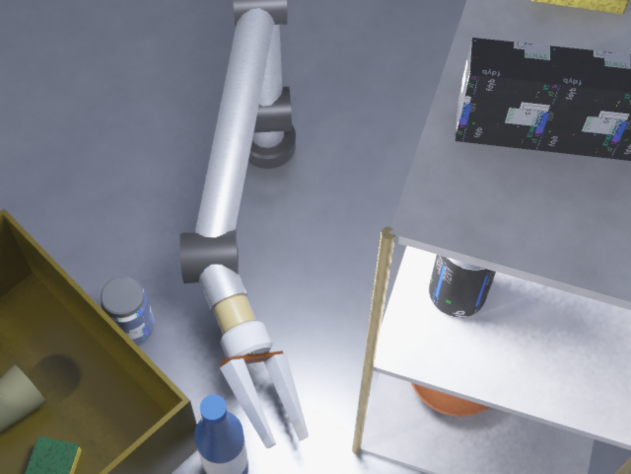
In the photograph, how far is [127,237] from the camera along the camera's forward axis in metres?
1.486

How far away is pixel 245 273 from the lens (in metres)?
1.458

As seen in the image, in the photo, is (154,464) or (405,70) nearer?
(154,464)

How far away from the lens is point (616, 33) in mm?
933

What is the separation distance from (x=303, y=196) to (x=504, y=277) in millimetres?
482

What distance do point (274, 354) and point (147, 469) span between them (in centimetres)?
21.8

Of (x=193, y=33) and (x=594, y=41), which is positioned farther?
(x=193, y=33)

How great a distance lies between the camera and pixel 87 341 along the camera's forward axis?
139.6cm

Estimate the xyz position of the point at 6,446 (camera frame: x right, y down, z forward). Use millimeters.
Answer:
(-417, 283, 1317)

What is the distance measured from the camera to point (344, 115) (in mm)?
1607

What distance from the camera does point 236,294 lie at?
1277mm

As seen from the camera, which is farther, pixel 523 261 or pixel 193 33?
pixel 193 33

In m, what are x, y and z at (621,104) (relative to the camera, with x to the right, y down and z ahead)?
(0.249, -0.108, 0.794)

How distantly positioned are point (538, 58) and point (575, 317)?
1.303ft

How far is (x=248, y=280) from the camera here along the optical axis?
57.12 inches

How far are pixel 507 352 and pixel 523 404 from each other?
0.061 m

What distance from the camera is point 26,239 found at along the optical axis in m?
1.296

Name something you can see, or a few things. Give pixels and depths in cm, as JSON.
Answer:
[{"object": "jar", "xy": [128, 307], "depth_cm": 131.0}]
